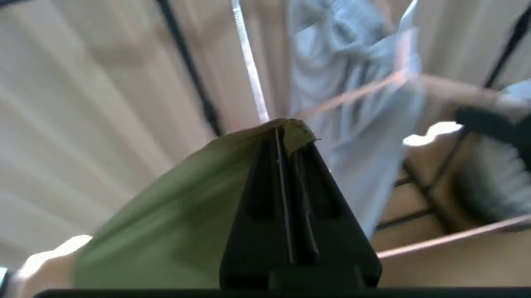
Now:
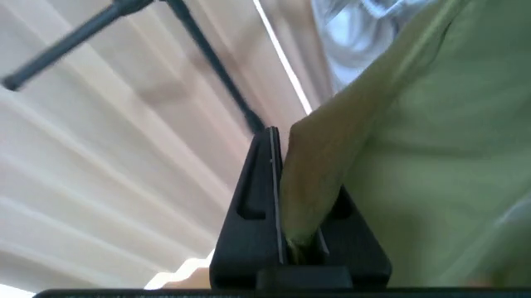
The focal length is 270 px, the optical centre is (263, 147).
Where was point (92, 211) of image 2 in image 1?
[11, 161]
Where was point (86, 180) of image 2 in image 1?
[9, 129]
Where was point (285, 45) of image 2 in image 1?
[252, 38]
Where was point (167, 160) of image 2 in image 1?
[109, 123]
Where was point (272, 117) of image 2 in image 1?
[226, 102]
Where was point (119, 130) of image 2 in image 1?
[60, 83]
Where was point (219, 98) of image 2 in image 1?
[177, 73]
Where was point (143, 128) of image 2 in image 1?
[89, 87]
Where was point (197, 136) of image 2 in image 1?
[146, 105]
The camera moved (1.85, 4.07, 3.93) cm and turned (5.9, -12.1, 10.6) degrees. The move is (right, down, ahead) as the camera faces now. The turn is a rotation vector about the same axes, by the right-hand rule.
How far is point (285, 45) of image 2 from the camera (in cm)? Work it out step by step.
In image 1: (252, 38)
Lens distortion: small
Without the rotation = (252, 38) rotated by (-5.9, 12.1, -10.6) degrees = (292, 67)
Disparity in y = 67 - 45 = 22 px
Pixels from centre = 67 - 147 = -80 px
Depth = (focal length * move down - pixels from centre * move ahead) / disparity = (270 * 4.07 - (-80) * 3.93) / 22 = (1098.9 - (-314.4)) / 22 = 1413.3 / 22 = 64.2 cm
